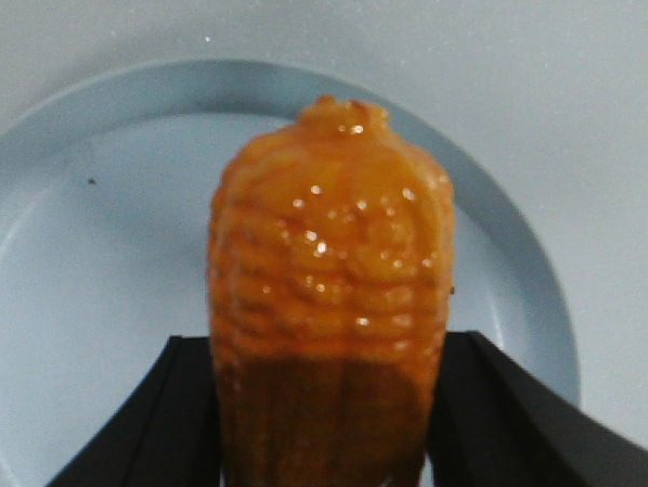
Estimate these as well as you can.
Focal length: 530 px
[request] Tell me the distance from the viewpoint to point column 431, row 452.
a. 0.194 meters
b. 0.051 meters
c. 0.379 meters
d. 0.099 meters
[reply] d
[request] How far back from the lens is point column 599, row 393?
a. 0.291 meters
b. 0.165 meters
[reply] b
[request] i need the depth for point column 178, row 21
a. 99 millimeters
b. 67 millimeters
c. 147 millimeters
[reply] c
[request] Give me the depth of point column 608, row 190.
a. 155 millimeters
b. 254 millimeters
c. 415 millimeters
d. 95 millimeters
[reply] a
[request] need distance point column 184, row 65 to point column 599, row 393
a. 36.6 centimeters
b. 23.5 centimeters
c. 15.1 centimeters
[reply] c
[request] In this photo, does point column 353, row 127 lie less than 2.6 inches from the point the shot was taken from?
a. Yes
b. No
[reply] b
